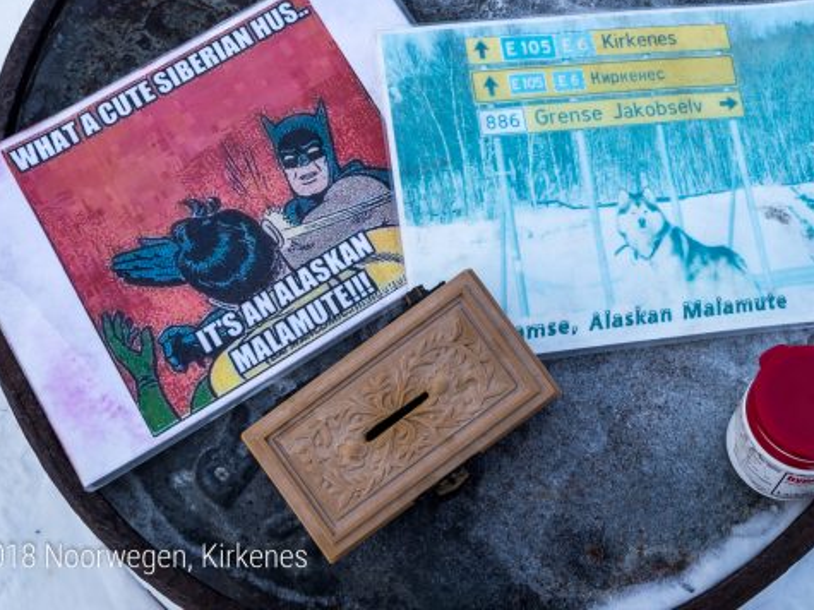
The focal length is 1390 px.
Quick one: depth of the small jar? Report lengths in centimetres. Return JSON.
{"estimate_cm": 75.8}

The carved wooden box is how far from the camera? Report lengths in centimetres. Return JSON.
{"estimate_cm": 78.5}

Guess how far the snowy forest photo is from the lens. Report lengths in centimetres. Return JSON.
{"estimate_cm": 87.1}

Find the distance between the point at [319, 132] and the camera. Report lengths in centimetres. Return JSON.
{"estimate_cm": 87.5}

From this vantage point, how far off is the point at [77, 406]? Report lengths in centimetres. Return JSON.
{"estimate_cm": 83.2}

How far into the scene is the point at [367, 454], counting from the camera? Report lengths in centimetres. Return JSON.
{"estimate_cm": 77.9}

